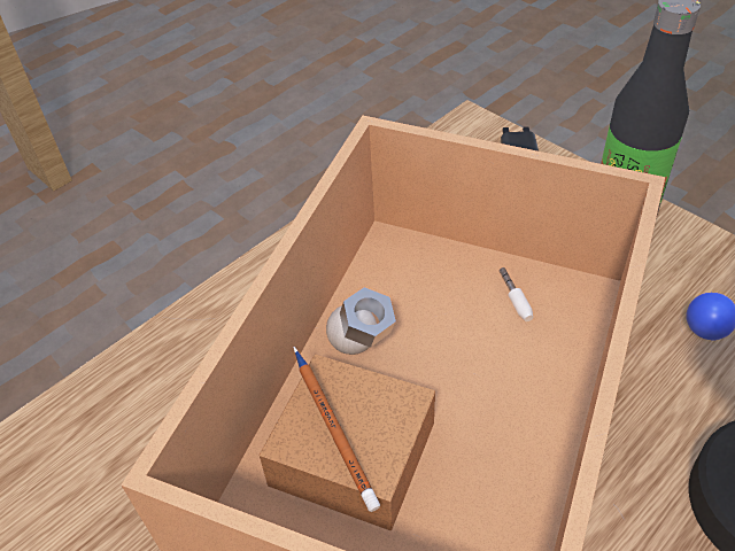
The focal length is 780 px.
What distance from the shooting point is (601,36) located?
2.37 metres

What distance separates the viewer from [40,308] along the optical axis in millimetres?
1742

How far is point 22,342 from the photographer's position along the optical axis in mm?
1678

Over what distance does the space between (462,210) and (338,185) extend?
13.0cm

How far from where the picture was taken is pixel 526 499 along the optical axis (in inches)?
22.30

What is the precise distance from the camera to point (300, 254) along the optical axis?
607 mm

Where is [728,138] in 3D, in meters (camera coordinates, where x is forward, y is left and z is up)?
(2.021, -0.937, 0.356)

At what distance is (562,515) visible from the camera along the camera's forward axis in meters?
0.56

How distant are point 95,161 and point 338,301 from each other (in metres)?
1.58

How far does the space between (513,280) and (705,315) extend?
0.534 feet

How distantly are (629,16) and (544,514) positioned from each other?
2232 millimetres

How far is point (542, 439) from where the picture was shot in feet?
1.97

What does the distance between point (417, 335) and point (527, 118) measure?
1.57 meters

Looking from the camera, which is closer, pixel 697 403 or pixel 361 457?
pixel 361 457

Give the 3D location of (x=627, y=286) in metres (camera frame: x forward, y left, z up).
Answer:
(0.545, -0.182, -0.008)

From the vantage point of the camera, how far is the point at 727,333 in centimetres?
63.6

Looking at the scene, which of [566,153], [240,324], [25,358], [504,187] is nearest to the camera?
[240,324]

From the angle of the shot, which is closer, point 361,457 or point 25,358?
point 361,457

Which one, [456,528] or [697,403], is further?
[697,403]

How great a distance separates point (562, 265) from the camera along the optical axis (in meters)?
0.72

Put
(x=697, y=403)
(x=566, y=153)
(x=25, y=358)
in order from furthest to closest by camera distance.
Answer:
(x=25, y=358) → (x=566, y=153) → (x=697, y=403)

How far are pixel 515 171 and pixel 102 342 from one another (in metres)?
1.25

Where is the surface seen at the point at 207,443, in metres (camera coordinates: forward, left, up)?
(0.534, 0.110, -0.115)
